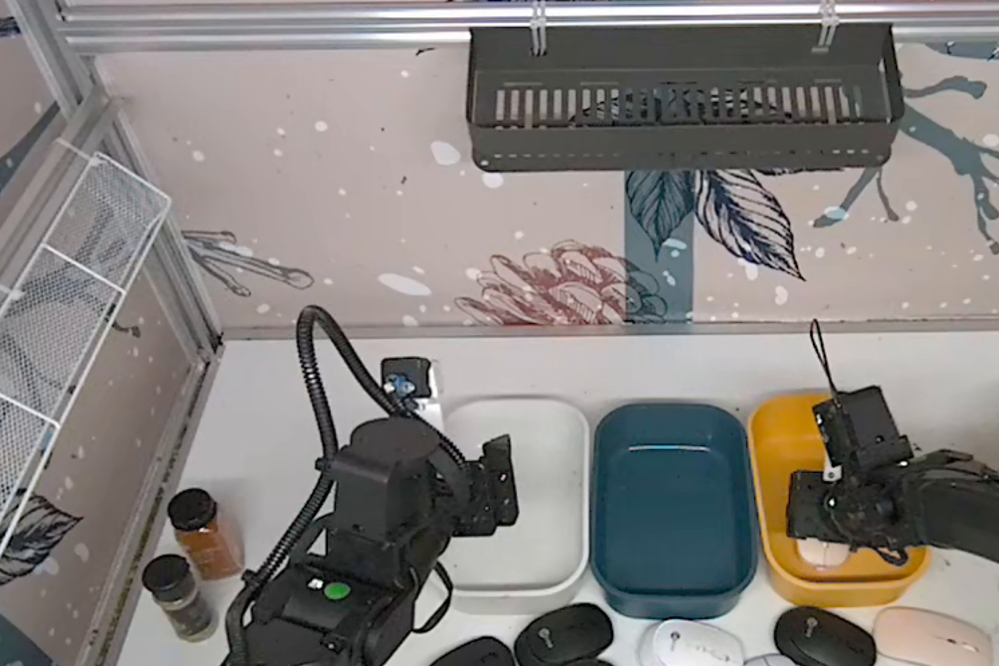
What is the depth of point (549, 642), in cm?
92.7
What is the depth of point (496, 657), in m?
0.933
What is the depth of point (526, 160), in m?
0.931
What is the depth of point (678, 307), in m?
1.258
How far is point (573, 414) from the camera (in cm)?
107.1
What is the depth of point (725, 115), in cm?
107.2
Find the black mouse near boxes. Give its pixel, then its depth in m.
(809, 637), 0.928 m
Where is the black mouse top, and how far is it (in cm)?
(564, 637), 94.0 cm
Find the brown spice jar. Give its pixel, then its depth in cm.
(210, 542), 96.7 cm
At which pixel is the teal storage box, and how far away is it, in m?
(672, 488), 1.076 m
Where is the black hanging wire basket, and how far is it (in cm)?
(643, 98), 106.6 cm
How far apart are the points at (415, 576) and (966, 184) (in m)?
0.812
